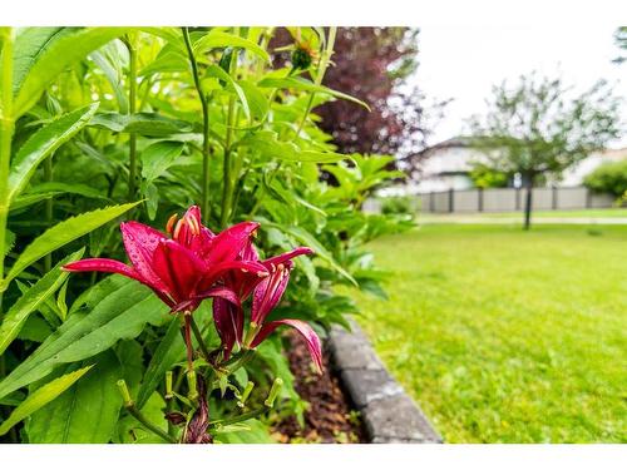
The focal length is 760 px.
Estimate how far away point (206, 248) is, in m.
0.528
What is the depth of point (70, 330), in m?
0.579
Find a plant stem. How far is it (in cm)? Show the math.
Location: (205, 128)
Opposite edges: (184, 28), (207, 221)
Apparent size = √((207 - 184)² + (221 - 28)²) = 194 px
Real size ≈ 17.6 cm
Depth = focal length · real size / apparent size = 760 · 17.6 / 194 = 68.9 cm
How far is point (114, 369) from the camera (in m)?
0.624
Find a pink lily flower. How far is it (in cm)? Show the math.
Location: (181, 261)
Opposite edges: (63, 268), (263, 266)
Apparent size = √((263 - 63)² + (268 - 266)²) = 200 px
Real size ≈ 13.9 cm
Depth = focal length · real size / apparent size = 760 · 13.9 / 200 = 52.8 cm
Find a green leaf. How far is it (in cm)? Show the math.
Location: (50, 58)
Opposite edges: (14, 84), (127, 28)
Apparent size = √((127 - 14)² + (84 - 28)²) = 126 px
Real size ≈ 8.2 cm
Depth = focal length · real size / apparent size = 760 · 8.2 / 126 = 49.5 cm
